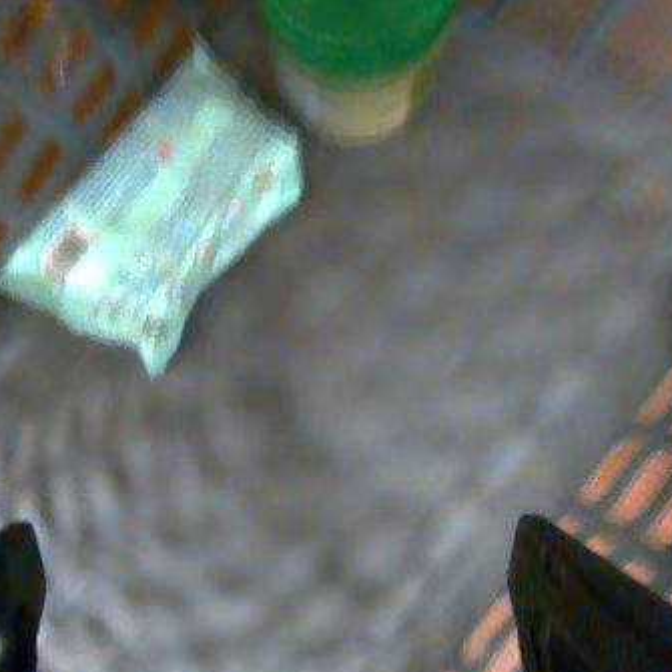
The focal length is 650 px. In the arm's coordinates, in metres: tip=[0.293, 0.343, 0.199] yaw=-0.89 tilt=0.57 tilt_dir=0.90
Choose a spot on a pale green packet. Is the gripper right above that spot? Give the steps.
Pale green packet: at (187, 187)
Where the gripper would land: (338, 451)
Offset right in the image ~ -0.056 m
Offset up in the image ~ 0.102 m
Image right, in the arm's axes = (cos(yaw), sin(yaw)) = (cos(-0.89), sin(-0.89)) = (0.629, -0.777)
Image up, in the arm's axes = (-sin(yaw), cos(yaw)) = (0.777, 0.629)
Move = offset right * image right + offset up * image up = -0.056 * (0.629, -0.777) + 0.102 * (0.777, 0.629) = (0.044, 0.108) m
Goal = tip + move = (0.293, 0.343) + (0.044, 0.108) = (0.337, 0.451) m
Length of the move = sqrt(0.044**2 + 0.108**2) = 0.117 m
Lined up (within 0.02 m)? 0.117 >= 0.02, so no
